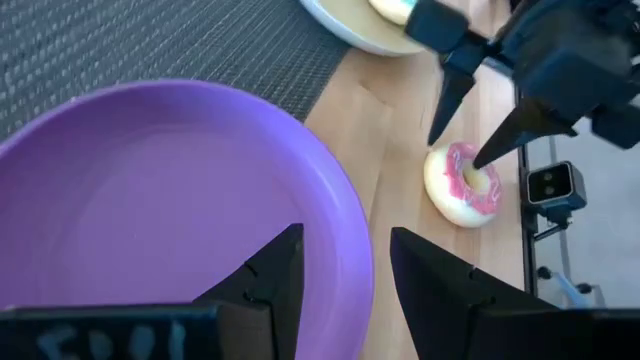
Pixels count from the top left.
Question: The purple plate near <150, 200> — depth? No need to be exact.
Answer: 7 in

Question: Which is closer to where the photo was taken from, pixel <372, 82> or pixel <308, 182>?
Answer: pixel <308, 182>

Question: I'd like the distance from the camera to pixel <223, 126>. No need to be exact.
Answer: 8 in

